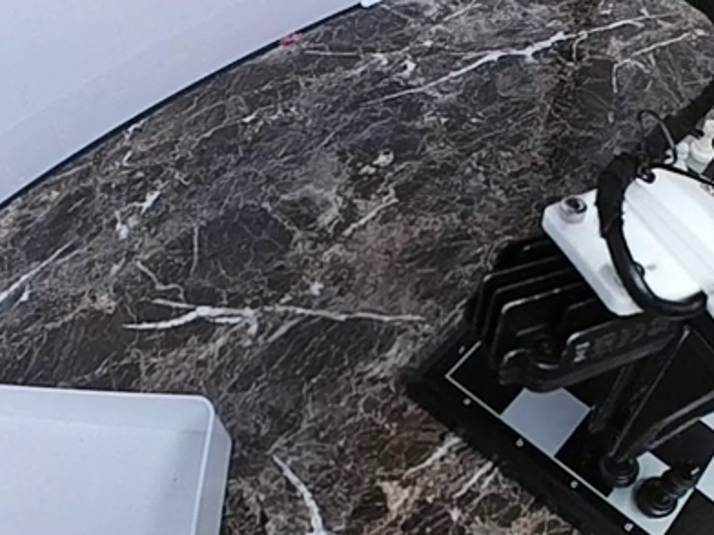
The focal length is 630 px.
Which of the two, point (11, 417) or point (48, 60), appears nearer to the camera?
point (11, 417)

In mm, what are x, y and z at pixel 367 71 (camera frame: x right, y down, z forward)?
(6, -151, 469)

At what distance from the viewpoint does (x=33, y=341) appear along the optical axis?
0.347 meters

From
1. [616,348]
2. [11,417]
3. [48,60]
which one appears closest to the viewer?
[616,348]

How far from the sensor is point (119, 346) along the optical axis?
1.111 feet

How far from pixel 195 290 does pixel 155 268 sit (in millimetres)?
34

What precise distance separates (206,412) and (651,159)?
213mm

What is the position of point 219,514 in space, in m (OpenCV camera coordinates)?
(-0.066, 0.113, 0.271)

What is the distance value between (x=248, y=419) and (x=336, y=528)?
7.2cm

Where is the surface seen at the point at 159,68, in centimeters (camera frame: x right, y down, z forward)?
(-16.3, -16.5, 48.3)

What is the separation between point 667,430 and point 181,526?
8.67 inches

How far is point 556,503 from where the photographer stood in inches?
10.10

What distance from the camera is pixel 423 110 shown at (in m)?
0.436

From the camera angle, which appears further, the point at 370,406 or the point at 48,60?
the point at 48,60

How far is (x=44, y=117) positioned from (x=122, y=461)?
0.942 ft

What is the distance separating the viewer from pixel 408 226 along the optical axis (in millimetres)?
371

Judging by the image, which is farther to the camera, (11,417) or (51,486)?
(11,417)

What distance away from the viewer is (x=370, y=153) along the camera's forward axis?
412 millimetres

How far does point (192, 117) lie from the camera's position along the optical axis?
455 mm

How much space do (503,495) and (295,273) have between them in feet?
0.553

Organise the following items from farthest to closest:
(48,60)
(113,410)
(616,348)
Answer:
(48,60) > (113,410) > (616,348)

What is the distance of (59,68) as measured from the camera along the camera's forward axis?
42.2 centimetres

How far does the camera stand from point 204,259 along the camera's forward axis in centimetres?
37.0
